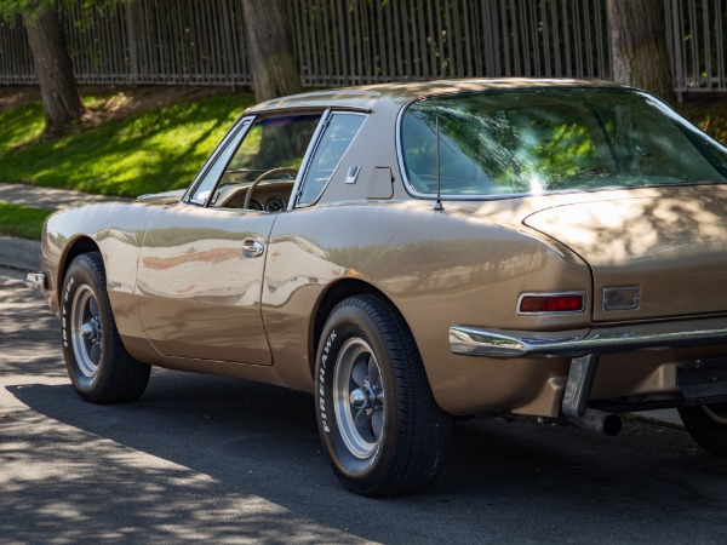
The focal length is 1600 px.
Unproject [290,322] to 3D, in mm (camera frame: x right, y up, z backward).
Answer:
(-311, -213, -6762)

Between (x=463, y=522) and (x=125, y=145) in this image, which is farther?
(x=125, y=145)

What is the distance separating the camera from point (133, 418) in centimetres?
816

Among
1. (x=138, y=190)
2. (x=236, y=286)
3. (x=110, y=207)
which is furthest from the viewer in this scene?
(x=138, y=190)

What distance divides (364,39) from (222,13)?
344cm

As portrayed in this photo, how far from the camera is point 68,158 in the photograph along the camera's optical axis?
882 inches

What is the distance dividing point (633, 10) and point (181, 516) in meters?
6.72

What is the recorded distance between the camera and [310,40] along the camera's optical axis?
76.1 ft

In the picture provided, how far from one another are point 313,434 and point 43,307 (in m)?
5.07

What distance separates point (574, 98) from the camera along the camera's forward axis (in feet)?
22.8

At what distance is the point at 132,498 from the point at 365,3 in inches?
644

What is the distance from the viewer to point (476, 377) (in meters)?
5.81

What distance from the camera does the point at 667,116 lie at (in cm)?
704

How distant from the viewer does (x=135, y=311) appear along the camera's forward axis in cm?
798

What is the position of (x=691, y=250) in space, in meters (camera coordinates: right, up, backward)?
(1.18, 0.08, -5.73)

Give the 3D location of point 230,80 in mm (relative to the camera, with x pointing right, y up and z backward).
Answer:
(-2024, 2930, -24344)

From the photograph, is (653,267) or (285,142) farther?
(285,142)

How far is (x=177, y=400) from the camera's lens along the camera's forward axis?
8688 mm

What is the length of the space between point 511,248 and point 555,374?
48 cm

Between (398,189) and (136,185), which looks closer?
(398,189)

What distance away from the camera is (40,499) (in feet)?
21.2

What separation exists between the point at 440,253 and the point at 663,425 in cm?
224

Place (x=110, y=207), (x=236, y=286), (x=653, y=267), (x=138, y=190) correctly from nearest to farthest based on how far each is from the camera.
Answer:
(x=653, y=267) < (x=236, y=286) < (x=110, y=207) < (x=138, y=190)
